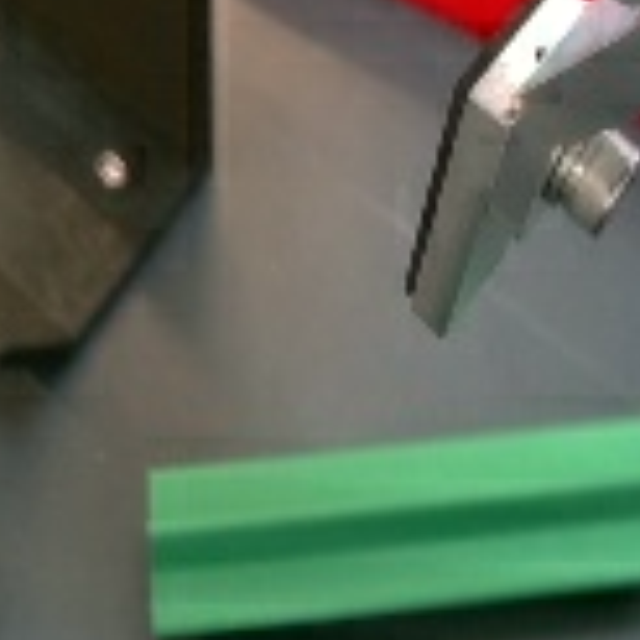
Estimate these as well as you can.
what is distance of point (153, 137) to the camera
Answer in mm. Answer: Roughly 294 millimeters
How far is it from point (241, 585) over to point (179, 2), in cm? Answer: Roughly 13 centimeters
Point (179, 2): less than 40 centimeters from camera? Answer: Yes
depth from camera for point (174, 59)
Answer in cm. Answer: Roughly 27 centimeters
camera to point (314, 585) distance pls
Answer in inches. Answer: Roughly 9 inches
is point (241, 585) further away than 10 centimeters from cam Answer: Yes
